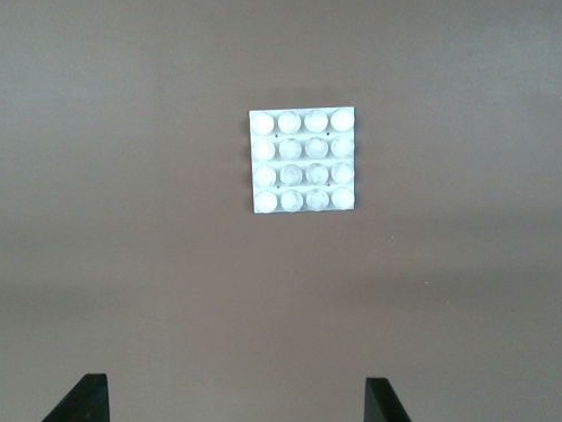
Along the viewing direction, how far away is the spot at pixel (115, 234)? 566 mm
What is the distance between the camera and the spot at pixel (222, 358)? 600 mm
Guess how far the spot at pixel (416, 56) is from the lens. 536 mm
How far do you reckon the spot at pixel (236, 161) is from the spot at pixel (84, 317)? 300 mm
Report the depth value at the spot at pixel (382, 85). 541 mm
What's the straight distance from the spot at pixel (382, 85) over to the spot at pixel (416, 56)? 52 mm
